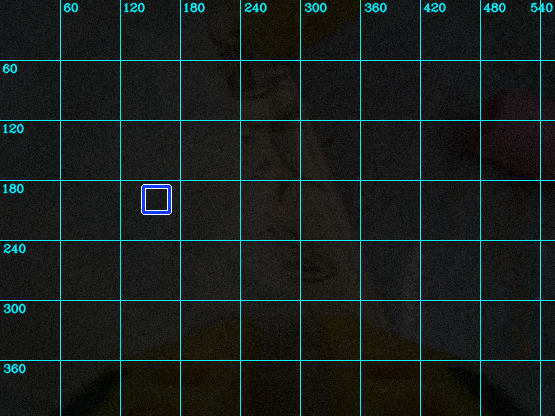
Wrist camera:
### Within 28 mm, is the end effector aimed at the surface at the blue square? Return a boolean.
false

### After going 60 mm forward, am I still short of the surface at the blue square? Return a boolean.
false

